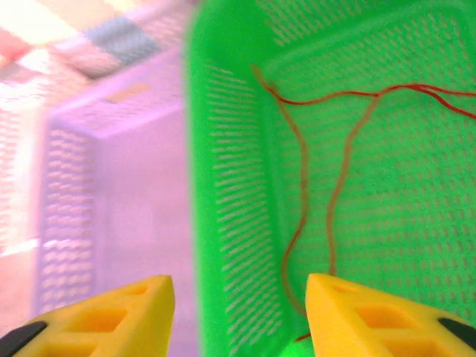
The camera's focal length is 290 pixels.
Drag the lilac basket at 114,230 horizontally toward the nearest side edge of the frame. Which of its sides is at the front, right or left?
left
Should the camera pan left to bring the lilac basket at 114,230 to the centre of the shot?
yes
